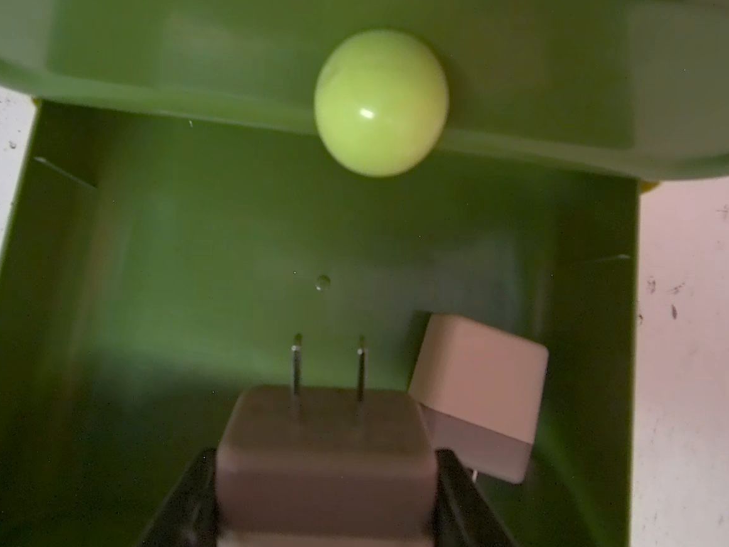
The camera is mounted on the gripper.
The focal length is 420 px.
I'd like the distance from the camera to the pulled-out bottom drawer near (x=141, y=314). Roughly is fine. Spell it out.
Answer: One hundred sixty-four millimetres.
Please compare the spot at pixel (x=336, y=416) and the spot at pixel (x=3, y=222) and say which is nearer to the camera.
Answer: The spot at pixel (x=336, y=416).
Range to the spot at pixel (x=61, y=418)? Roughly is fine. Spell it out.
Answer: One hundred fifty-four millimetres.
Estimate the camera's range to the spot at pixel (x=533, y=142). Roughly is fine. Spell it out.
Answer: Ninety-nine millimetres.
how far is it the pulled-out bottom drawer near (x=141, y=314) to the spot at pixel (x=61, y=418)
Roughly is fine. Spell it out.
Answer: Forty-three millimetres.
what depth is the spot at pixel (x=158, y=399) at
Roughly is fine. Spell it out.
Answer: One hundred sixty-four millimetres.
